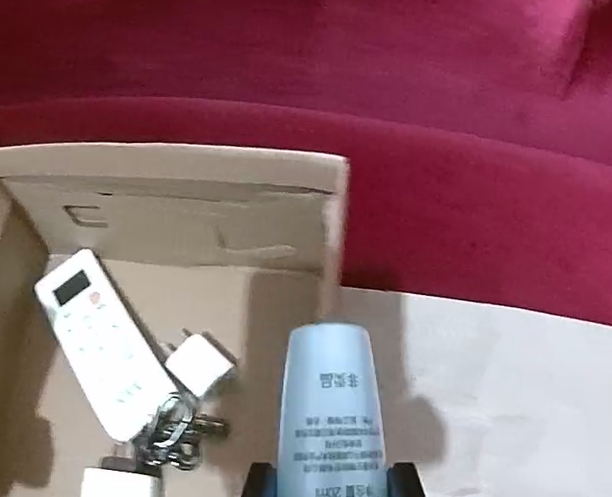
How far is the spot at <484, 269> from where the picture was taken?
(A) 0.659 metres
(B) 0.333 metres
B
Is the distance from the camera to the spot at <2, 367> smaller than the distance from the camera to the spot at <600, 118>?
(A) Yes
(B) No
A
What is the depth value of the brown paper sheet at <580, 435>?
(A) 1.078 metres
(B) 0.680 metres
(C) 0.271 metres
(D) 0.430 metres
C
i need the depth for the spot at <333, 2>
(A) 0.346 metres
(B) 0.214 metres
A
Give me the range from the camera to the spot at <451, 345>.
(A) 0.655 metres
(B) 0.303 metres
B
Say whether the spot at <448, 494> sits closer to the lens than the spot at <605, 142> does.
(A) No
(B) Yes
B
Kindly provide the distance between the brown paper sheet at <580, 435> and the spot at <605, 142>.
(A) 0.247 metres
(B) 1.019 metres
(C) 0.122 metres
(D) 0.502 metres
A
